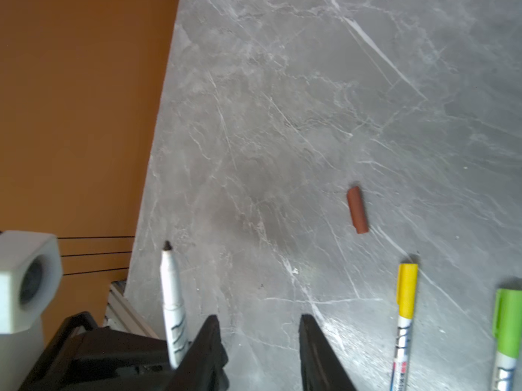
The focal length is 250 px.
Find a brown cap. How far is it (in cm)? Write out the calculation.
Location: (358, 210)
Opposite edges: (352, 188), (362, 233)
Apparent size = sqrt((362 - 352)^2 + (233 - 188)^2) = 46 px
True size ≈ 4.2 cm
Depth = focal length * true size / apparent size = 250 * 4.2 / 46 = 22.8 cm
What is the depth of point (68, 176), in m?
0.498
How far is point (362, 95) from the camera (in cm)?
26.1
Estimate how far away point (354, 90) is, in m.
0.267
